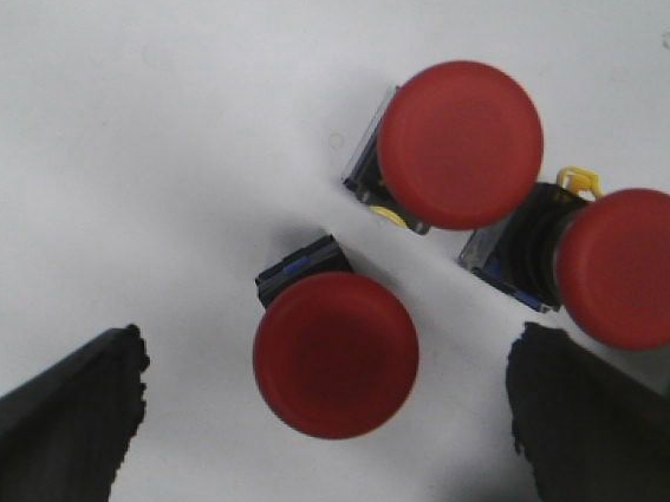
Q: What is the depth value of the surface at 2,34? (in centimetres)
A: 19 cm
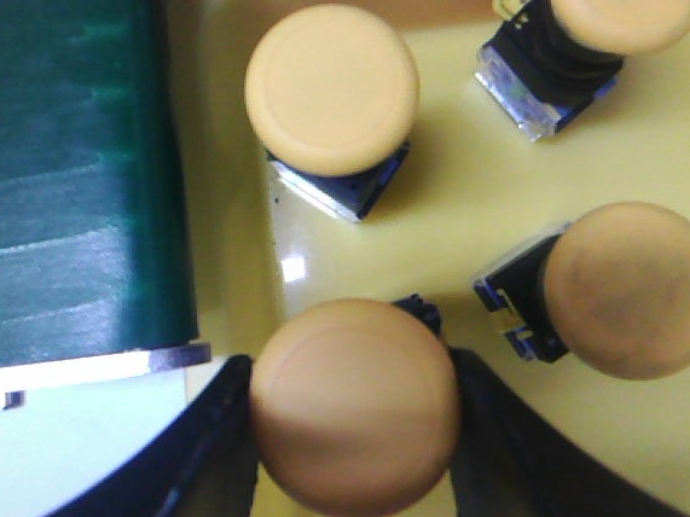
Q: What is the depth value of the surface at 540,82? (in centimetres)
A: 18 cm
